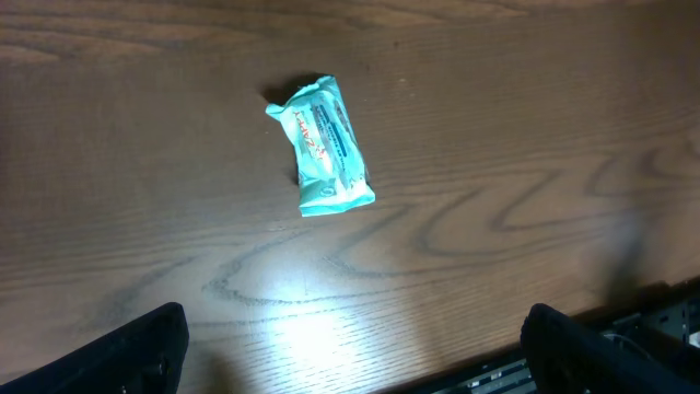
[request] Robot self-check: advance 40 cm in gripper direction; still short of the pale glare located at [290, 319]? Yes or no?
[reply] No
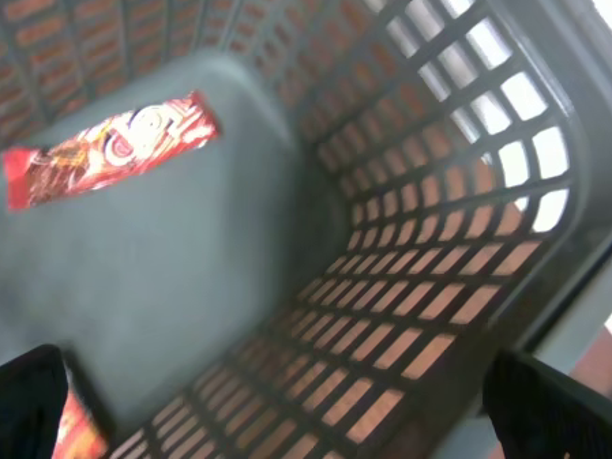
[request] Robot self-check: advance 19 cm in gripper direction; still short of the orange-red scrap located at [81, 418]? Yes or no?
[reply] No
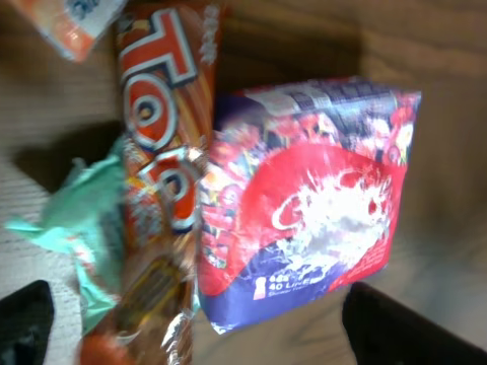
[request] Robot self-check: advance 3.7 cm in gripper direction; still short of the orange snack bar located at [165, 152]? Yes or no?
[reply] Yes
